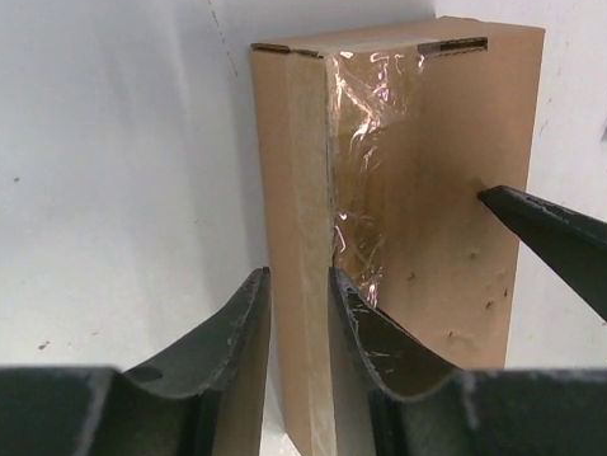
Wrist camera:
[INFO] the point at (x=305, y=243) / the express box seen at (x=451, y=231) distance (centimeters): 5.7
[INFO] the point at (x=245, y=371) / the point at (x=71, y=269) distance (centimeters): 9.8
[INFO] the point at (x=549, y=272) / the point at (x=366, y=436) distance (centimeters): 30.2
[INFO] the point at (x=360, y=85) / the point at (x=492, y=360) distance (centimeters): 15.2
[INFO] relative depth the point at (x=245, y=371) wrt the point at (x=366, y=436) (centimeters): 2.5
